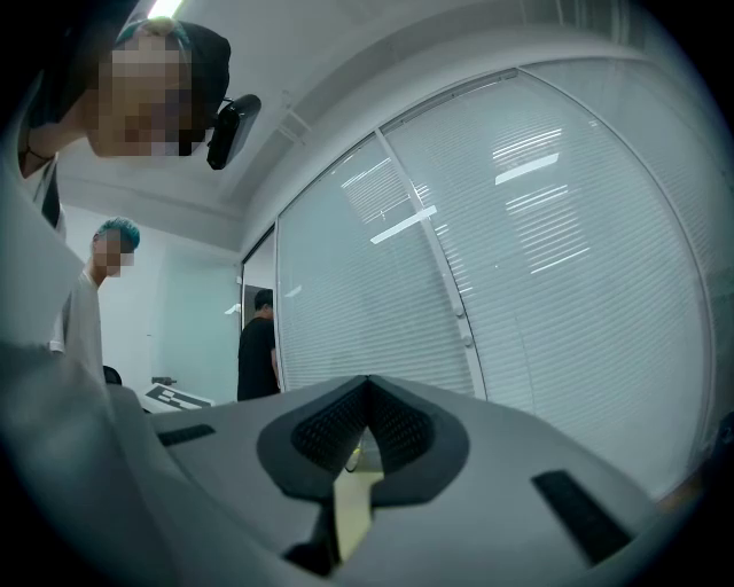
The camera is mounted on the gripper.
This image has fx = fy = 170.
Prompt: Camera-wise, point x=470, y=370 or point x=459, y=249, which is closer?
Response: point x=470, y=370

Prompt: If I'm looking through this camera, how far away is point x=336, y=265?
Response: 80.5 cm

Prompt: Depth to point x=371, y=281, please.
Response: 69.5 cm

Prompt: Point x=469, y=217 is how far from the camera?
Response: 50.6 cm

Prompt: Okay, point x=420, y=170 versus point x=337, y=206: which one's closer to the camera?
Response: point x=420, y=170

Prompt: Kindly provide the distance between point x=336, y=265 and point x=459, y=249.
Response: 52.8 cm

